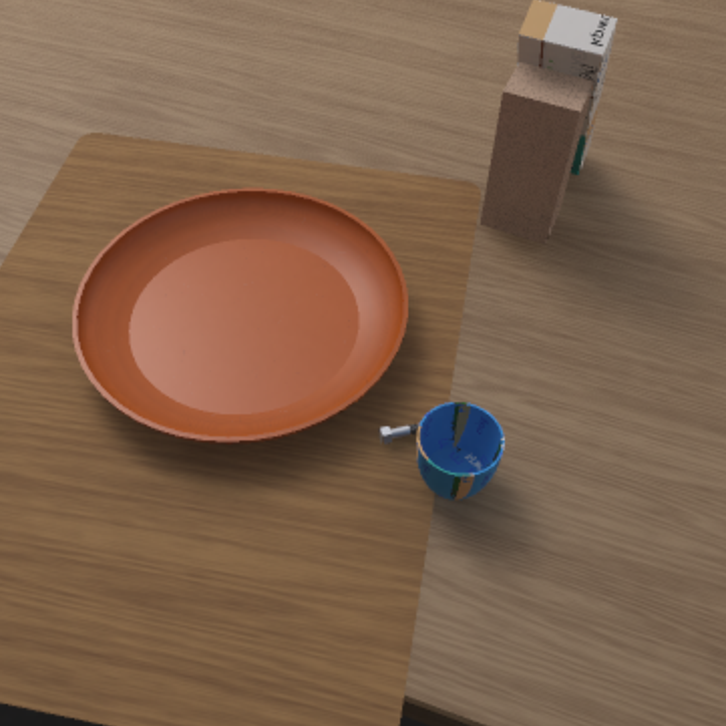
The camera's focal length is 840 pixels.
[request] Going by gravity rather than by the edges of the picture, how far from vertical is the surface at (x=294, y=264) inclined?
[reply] 90°
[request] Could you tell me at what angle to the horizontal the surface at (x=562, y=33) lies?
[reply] 24°
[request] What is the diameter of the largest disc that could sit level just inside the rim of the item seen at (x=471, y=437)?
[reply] 4.3cm
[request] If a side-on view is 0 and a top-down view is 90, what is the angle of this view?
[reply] 53°
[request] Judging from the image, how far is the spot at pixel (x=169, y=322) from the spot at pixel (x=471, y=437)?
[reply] 20.2cm
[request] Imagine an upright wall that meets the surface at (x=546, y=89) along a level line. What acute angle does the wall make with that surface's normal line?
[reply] 0°
